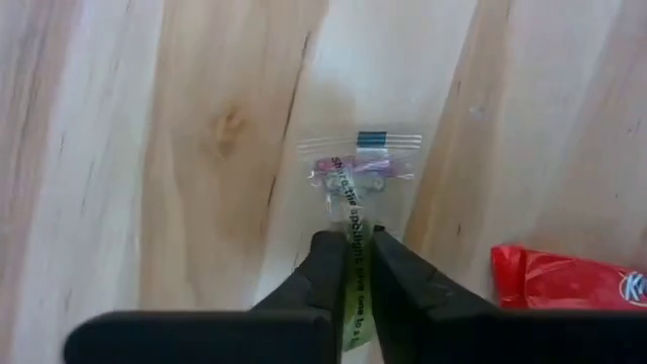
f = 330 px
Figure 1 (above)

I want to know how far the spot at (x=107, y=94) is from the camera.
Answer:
approximately 0.092 m
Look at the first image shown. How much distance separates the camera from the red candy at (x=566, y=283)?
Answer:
approximately 0.107 m
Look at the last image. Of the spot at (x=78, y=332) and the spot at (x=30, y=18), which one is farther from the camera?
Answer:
the spot at (x=30, y=18)
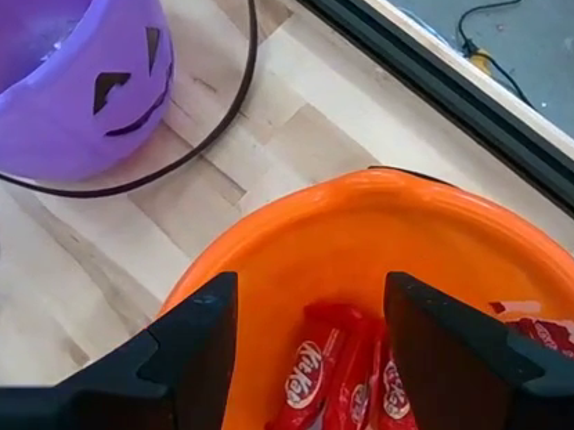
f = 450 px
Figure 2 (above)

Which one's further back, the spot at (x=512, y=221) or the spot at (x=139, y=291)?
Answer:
the spot at (x=139, y=291)
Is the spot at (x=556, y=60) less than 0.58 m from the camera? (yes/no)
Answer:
no
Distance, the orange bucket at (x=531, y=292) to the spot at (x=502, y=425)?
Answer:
approximately 0.118 m
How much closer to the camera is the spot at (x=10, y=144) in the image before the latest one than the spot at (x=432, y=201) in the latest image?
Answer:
0.063 m
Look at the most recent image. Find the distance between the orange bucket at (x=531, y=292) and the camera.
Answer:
approximately 0.165 m
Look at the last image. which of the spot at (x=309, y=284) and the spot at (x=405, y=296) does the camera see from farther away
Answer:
the spot at (x=309, y=284)
